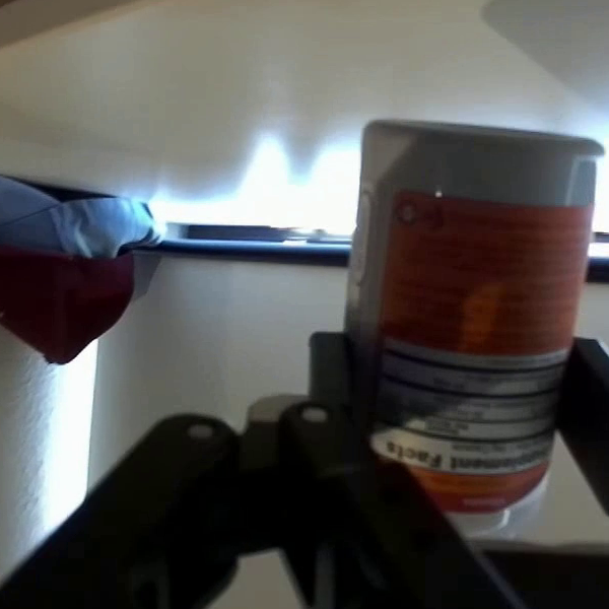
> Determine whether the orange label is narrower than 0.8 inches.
no
